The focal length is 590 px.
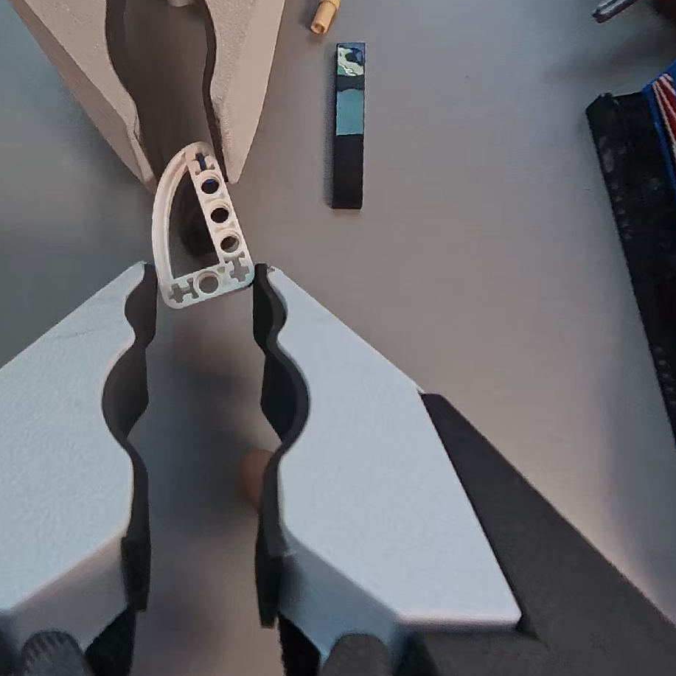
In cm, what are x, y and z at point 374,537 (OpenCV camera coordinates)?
(0.3, 2.4, 7.4)

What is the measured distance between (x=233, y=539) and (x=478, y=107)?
0.445 feet

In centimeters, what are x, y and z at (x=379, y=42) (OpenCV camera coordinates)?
(1.0, -8.5, 17.5)

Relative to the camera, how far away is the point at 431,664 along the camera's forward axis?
0.064 m

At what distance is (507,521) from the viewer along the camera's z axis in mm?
80

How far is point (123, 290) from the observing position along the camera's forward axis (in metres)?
0.112

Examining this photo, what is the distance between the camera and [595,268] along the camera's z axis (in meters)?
0.174

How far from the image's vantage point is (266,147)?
0.168 m

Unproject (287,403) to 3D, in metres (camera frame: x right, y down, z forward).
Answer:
(-0.010, 0.011, 0.103)

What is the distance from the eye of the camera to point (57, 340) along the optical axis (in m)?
0.097

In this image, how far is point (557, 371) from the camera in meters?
0.169

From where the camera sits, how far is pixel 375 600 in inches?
2.66

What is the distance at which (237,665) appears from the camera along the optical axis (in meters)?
0.151
